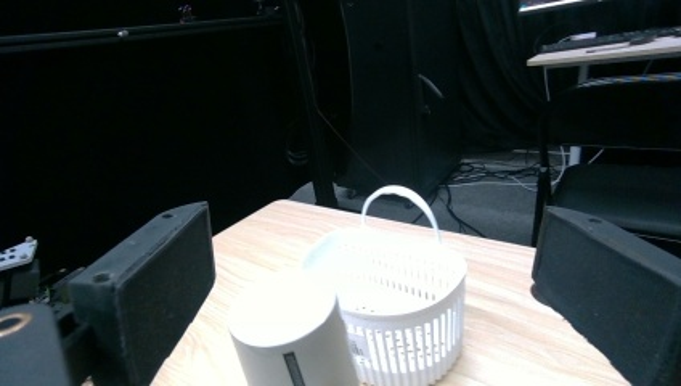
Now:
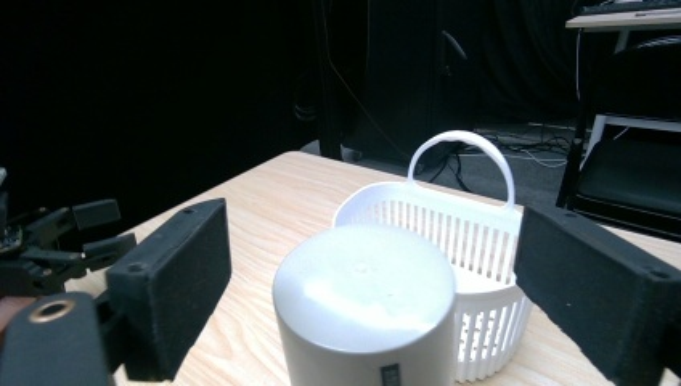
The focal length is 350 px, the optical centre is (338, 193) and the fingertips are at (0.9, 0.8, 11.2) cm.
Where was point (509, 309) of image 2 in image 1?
[440, 320]
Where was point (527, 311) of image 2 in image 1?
[457, 321]
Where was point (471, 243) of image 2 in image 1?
[410, 272]
